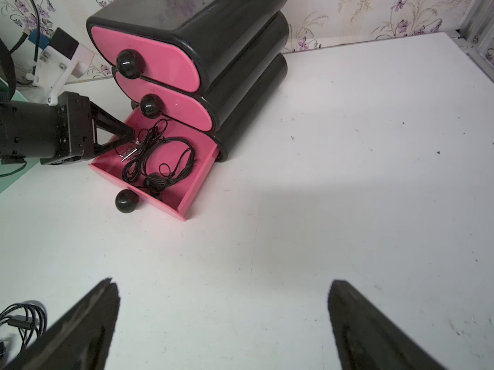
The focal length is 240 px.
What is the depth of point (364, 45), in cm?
45.1
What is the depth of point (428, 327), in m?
0.211
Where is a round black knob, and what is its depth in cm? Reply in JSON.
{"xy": [131, 66], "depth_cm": 25.8}
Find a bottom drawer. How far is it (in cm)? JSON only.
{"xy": [108, 168], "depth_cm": 37.1}
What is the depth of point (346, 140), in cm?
33.9
